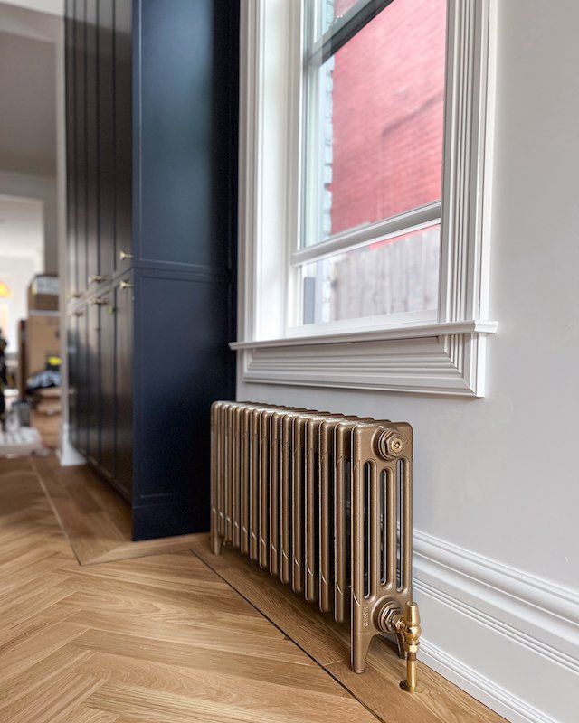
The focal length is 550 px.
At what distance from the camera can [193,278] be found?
7.66ft

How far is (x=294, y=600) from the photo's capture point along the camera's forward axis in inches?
65.8

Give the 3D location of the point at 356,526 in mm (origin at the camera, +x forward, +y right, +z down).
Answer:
(1256, 153, 375)

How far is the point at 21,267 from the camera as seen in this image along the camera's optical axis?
13.7m

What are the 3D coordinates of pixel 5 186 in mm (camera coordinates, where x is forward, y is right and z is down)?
(7672, -3939, -2431)

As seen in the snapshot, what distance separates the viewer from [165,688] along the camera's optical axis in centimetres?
122

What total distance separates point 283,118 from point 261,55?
9.8 inches

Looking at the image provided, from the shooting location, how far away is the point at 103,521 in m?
2.51

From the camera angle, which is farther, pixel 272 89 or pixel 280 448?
pixel 272 89

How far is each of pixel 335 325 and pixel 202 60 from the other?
132cm

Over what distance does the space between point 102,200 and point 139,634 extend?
6.83 ft

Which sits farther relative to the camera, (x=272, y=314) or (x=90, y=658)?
(x=272, y=314)

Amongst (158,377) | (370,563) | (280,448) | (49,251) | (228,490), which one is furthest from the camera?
(49,251)

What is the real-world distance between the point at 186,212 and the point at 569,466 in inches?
70.5

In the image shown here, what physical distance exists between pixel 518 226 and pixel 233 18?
1874 millimetres

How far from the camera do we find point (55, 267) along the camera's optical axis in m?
8.07

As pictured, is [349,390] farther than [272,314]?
No

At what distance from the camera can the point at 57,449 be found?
434cm

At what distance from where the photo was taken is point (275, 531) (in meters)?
1.61

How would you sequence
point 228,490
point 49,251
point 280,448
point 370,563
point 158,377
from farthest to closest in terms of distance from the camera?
point 49,251
point 158,377
point 228,490
point 280,448
point 370,563

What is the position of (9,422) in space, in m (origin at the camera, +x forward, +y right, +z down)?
(6.27, -3.18, 0.69)

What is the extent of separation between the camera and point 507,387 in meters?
1.17

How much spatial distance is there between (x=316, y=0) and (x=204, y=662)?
2343 mm
